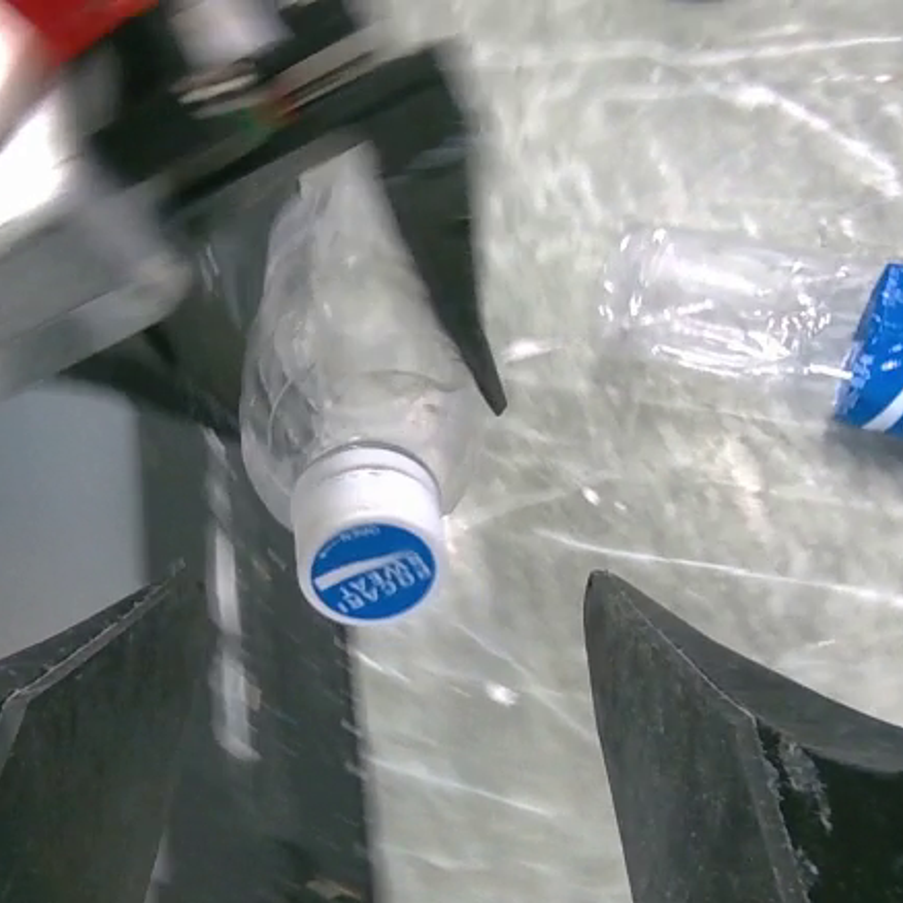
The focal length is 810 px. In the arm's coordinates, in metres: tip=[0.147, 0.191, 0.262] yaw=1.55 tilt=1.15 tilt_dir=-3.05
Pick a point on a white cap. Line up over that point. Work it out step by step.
White cap: at (368, 506)
Where the gripper would land: (411, 599)
Error right in the picture ~ -0.005 m
Error up in the picture ~ 0.016 m
Picture right, in the arm's axes = (cos(yaw), sin(yaw)) = (cos(1.55), sin(1.55)) = (0.021, 1.000)
Picture up, in the arm's axes = (-sin(yaw), cos(yaw)) = (-1.000, 0.021)
Move = error right * picture right + error up * picture up = -0.005 * (0.021, 1.000) + 0.016 * (-1.000, 0.021) = (-0.016, -0.005) m
Goal = tip + move = (0.147, 0.191) + (-0.016, -0.005) = (0.131, 0.186) m
Length of the move = sqrt((-0.016)**2 + (-0.005)**2) = 0.017 m
Lined up already (within 0.02 m)? 0.017 < 0.02, so yes
